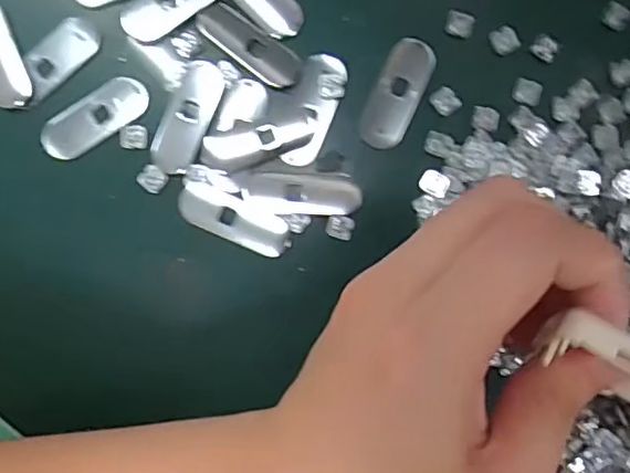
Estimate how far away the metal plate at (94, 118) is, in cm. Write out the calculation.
Opposite edges: (44, 150), (143, 85)
Actual size ≈ 5.3 cm
Apparent size = √((143 - 44)² + (150 - 85)²) = 118 px
Focal length ≈ 620 px
Depth = focal length × actual size / apparent size = 620 × 5.3 / 118 = 27.8 cm
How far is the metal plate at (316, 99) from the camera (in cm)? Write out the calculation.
Opposite edges: (333, 56), (287, 164)
Actual size ≈ 5.2 cm
Apparent size = √((333 - 287)² + (164 - 56)²) = 117 px
Depth = focal length × actual size / apparent size = 620 × 5.2 / 117 = 27.6 cm
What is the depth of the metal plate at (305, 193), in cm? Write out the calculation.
Opposite edges: (241, 191), (362, 197)
Actual size ≈ 5.4 cm
Apparent size = √((362 - 241)² + (197 - 191)²) = 121 px
Depth = focal length × actual size / apparent size = 620 × 5.4 / 121 = 27.7 cm
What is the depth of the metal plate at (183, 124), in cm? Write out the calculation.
Opposite edges: (211, 62), (163, 171)
Actual size ≈ 5.3 cm
Apparent size = √((211 - 163)² + (171 - 62)²) = 119 px
Depth = focal length × actual size / apparent size = 620 × 5.3 / 119 = 27.6 cm
